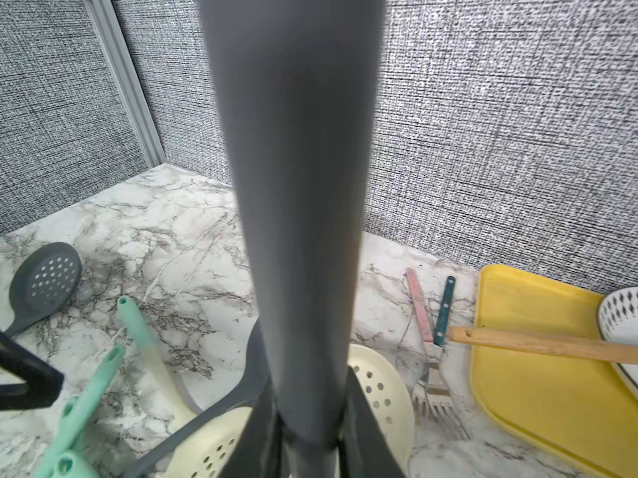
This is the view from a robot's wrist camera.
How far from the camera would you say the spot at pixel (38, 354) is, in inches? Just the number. 12.9
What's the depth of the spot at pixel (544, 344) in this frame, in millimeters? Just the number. 266
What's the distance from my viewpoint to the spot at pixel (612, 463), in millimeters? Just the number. 243
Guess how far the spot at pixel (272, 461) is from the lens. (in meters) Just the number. 0.066
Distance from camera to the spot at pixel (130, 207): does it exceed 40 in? no
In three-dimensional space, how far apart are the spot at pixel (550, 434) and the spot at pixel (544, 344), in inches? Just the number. 3.0
